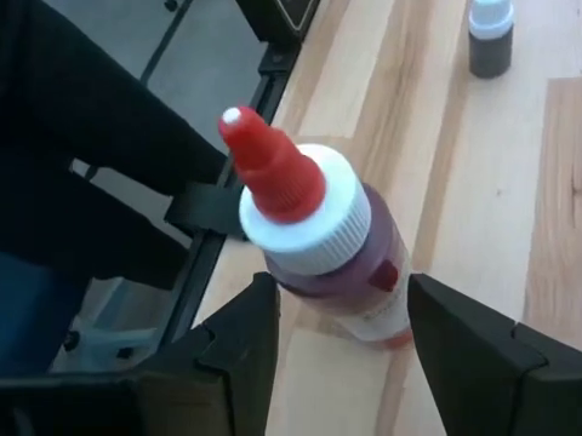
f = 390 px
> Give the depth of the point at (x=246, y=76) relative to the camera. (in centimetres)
It's 159.6 centimetres away.
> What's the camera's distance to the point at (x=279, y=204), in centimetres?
Around 8.1 centimetres.
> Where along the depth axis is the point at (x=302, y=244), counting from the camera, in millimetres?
About 82 millimetres.
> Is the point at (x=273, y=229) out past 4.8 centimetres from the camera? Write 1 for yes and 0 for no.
1
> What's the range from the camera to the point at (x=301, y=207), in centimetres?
It's about 8.2 centimetres away.
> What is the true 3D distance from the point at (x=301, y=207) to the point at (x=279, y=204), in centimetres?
~0.5 centimetres
